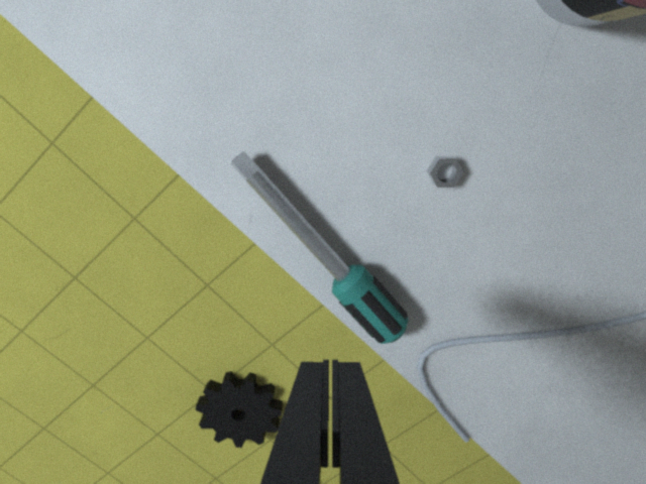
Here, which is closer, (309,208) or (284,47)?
(284,47)

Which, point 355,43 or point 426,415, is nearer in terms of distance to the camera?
point 355,43

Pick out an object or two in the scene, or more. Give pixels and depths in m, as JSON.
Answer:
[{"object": "screwdriver", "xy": [347, 279], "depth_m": 0.186}, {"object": "gear", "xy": [242, 398], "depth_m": 0.224}, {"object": "nut", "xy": [451, 177], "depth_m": 0.183}]

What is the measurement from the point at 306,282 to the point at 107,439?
0.16 metres

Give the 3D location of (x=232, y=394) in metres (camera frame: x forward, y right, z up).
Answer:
(0.223, -0.049, -0.084)

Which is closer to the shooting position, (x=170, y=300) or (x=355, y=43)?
(x=355, y=43)

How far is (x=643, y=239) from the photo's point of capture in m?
0.20

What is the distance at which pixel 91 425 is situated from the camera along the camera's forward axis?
0.24m

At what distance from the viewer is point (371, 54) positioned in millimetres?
169

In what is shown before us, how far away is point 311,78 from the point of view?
17.3 centimetres

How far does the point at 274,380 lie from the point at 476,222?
0.14 metres

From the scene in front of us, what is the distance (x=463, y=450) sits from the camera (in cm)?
24.5

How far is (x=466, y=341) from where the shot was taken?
0.21m

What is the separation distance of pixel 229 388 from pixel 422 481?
0.14m

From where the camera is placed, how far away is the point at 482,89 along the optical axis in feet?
0.57

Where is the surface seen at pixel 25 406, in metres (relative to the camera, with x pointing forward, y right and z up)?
(0.237, -0.172, -0.096)

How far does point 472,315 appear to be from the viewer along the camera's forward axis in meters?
0.21

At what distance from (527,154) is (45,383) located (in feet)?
0.92
